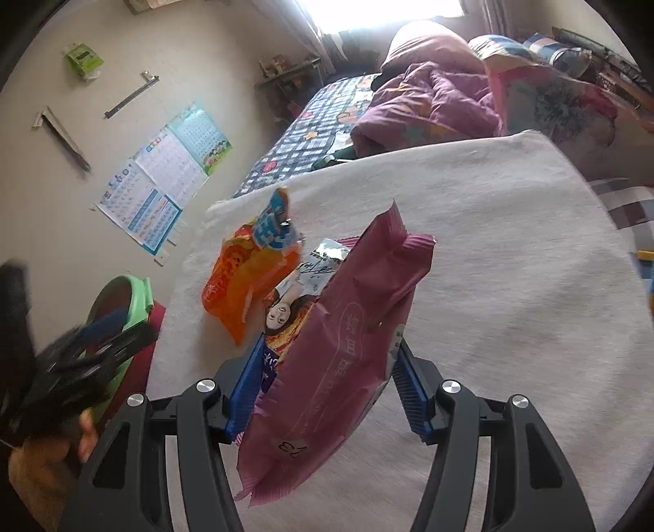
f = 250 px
(1) Depth reading at the spot at pixel <242, 474>?
Solution: Around 8 centimeters.
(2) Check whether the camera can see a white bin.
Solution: No
(3) Where in the image do you see a pink wrapper, and how far from the camera (in centimeters)? Answer 'None' if you can't see it.
Solution: <339, 351>, 9 centimeters
